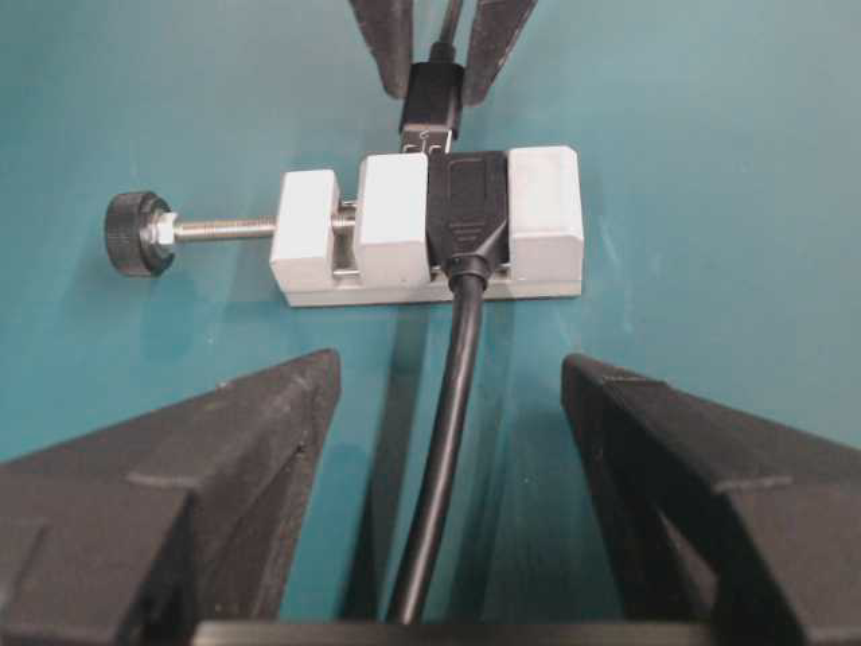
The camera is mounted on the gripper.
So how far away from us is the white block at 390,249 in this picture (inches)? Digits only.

6.4

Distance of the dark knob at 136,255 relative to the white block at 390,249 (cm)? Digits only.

5.4

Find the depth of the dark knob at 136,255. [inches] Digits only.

6.9

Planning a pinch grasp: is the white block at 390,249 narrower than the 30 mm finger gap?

yes

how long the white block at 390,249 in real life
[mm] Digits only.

26

